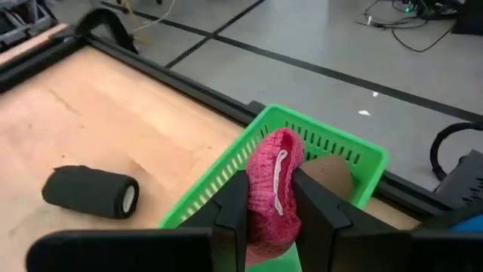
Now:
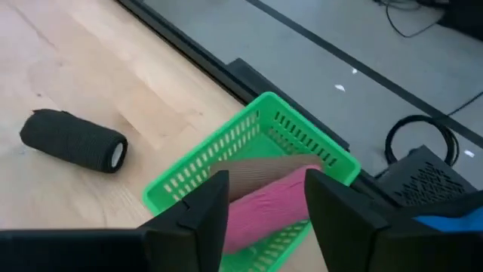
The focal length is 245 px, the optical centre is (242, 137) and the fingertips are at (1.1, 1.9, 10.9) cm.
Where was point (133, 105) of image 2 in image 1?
[145, 151]
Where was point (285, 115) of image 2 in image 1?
[294, 123]
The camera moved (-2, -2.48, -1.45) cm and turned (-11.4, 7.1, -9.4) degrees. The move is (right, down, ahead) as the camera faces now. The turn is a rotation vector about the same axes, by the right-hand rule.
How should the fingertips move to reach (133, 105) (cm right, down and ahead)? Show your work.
In image 1: (145, 151)
Lens distortion: small
Corrected for the turn = (145, 151) rotated by (11.4, -7.1, 9.4) degrees = (109, 82)
Shift in x = 109 - 133 = -24 px
Pixels from centre = 109 - 242 = -133 px
Depth = (focal length * move right - pixels from centre * move ahead) / shift = (245 * (-2) - (-133) * (-1.45)) / (-24) = (-490 - 192.85) / (-24) = -682.85 / (-24) = 28.5 cm
Right of the camera ≈ -12.9 cm
Down from the camera ≈ -3.8 cm
Offset = (right, down, depth) - fingertips = (-12.9, -3.8, 28.5) - (1.1, 1.9, 10.9) = (-14.0, -5.7, 17.6) cm
If I closed now, would that point be between the fingertips? no
